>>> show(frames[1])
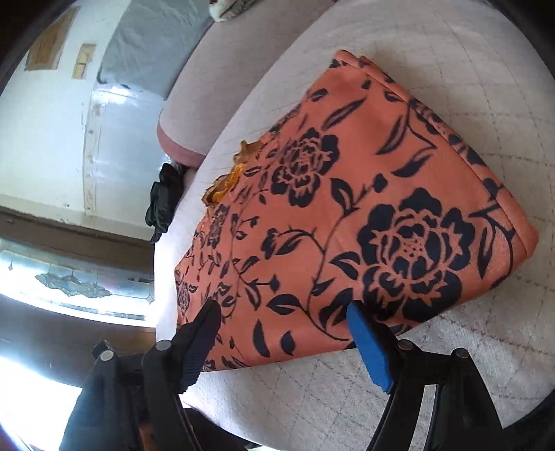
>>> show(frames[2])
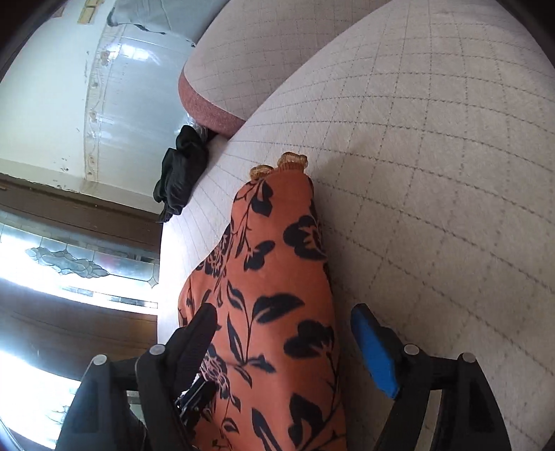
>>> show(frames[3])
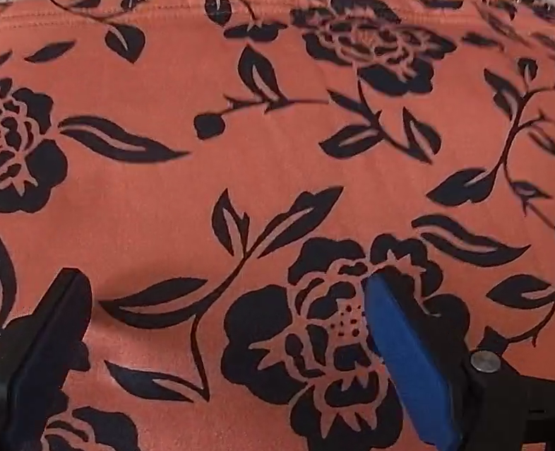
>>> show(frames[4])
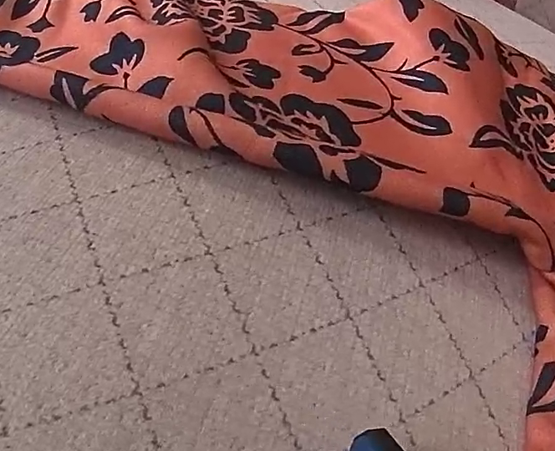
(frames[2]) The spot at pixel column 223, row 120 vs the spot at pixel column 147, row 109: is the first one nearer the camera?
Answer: Yes
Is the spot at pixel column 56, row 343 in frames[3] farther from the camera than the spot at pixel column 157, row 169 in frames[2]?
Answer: No
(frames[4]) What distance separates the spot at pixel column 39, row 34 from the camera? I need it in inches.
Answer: Around 8.5 in
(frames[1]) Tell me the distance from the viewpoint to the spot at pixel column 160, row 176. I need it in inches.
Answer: Around 26.2 in
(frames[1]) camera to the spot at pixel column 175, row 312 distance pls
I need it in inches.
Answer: Around 19.5 in
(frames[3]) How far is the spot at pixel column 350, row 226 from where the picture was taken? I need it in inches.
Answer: Around 5.6 in
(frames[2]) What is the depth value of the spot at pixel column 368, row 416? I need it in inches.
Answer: Around 3.6 in
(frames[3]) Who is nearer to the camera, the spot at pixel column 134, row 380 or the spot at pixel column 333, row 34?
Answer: The spot at pixel column 134, row 380
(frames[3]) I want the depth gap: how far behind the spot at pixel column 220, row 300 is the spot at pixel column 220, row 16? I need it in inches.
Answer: Around 2.2 in
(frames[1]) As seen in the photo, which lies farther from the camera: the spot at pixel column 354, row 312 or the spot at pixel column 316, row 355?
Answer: The spot at pixel column 316, row 355
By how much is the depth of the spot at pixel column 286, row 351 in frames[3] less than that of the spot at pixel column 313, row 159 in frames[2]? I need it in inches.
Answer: 3.6 in
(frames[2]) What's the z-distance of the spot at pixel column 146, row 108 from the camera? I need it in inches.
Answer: Around 51.6 in
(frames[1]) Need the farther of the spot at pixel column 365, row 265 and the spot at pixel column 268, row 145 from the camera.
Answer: The spot at pixel column 268, row 145
